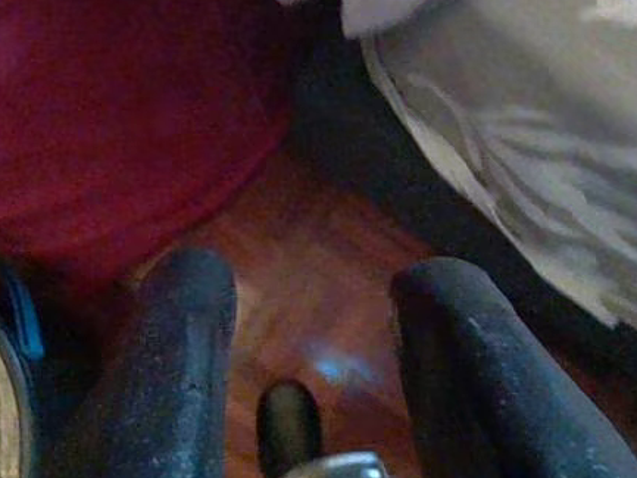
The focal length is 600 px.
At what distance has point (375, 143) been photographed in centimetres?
47.8

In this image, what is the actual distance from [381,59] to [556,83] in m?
0.125

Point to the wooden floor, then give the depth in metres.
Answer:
[311, 265], 0.674 metres

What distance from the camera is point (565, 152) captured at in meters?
0.345

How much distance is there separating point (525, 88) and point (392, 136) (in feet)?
0.452

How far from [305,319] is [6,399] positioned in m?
0.318

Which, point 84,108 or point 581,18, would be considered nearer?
point 581,18

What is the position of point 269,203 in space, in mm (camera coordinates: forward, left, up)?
(680, 58, 40)

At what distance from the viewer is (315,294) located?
0.670 meters

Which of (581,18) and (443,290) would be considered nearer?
(443,290)

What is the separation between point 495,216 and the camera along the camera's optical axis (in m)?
0.447

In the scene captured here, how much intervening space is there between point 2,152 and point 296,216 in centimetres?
38.9

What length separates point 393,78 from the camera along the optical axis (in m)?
0.408

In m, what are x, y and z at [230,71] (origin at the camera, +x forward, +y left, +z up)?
(0.445, 0.068, 0.127)

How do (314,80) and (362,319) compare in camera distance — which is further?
(362,319)

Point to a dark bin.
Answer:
(18, 327)

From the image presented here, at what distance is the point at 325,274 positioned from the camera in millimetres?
674

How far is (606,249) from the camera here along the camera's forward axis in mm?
402

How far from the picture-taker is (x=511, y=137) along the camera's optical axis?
363 millimetres
